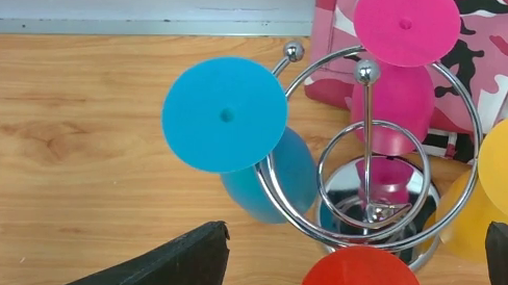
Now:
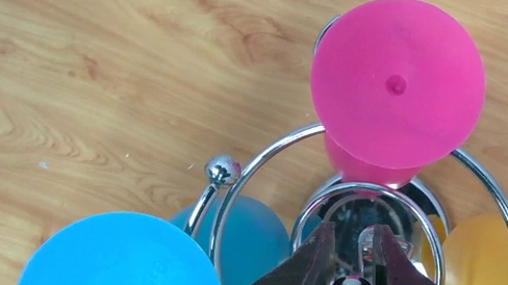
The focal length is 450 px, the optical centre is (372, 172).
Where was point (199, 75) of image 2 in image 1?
[15, 184]
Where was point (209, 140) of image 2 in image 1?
[36, 232]
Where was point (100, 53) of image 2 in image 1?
out of view
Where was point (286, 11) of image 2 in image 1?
[78, 112]
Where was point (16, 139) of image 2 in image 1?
out of view
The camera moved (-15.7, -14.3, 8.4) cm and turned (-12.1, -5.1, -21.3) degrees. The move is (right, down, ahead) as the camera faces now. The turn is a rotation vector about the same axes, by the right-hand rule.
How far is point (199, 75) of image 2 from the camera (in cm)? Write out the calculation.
In image 1: (15, 184)
Lens distortion: too large to triangulate
Depth ≈ 44.7 cm
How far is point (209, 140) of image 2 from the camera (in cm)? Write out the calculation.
In image 1: (36, 232)
Lens distortion: small
With the camera's turn undone = (36, 232) rotated by (12.1, 5.1, 21.3) degrees = (106, 24)
Disparity in y = 24 − 140 = -116 px
Pixels from centre = 24 − 172 = -148 px
Depth = (focal length × move down − pixels from centre × move ahead) ÷ disparity = (450 × (-14.3) − (-148) × 8.4) ÷ (-116) = (-6435 − (-1243.2)) ÷ (-116) = -5191.8 ÷ (-116) = 44.8 cm
